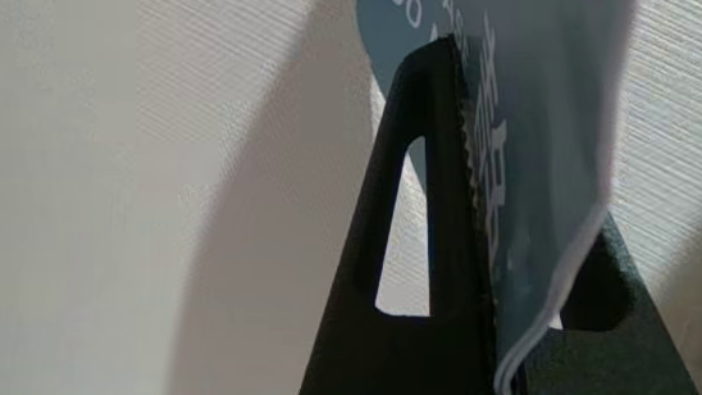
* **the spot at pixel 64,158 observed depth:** 21.7 cm.
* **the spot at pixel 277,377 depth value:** 20.6 cm.
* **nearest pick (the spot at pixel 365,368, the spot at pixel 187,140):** The spot at pixel 365,368.
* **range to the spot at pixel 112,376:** 25.5 cm.
